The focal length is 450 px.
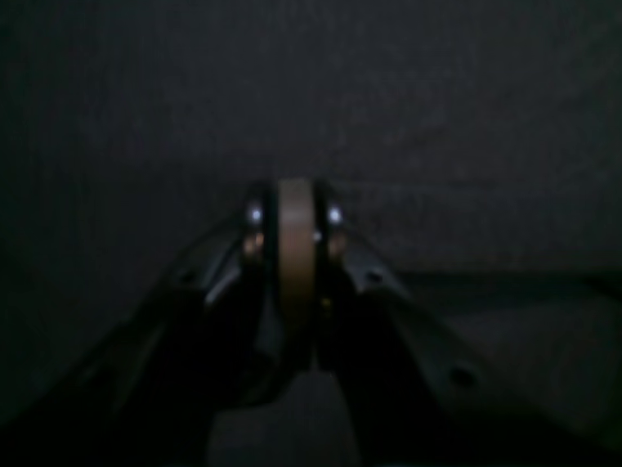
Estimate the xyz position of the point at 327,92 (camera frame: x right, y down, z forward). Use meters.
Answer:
(0.009, -0.077, 0.242)

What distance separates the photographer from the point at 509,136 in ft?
0.90

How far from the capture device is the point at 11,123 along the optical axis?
19.5 centimetres

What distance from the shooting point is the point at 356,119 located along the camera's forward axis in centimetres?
24.5

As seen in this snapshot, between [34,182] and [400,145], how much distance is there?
185 mm

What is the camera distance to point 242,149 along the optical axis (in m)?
0.22

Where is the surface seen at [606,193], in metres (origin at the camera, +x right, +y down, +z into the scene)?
(0.183, -0.025, 0.285)

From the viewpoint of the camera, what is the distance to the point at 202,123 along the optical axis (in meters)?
0.22

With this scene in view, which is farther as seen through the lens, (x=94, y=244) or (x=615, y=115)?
(x=615, y=115)

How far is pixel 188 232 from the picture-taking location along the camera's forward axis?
0.21m

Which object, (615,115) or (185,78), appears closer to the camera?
(185,78)

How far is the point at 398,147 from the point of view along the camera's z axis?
0.25m

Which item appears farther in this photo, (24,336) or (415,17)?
(415,17)

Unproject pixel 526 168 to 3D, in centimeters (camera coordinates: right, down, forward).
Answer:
(12.9, -3.9, 27.4)

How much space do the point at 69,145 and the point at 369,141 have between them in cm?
15.1

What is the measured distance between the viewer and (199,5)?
22.9 cm

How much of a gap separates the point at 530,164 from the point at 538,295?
0.08 metres

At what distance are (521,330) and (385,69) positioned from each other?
15.9 centimetres

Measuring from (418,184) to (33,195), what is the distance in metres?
0.19

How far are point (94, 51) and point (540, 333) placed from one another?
268 millimetres

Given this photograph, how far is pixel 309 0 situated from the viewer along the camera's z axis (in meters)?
0.25
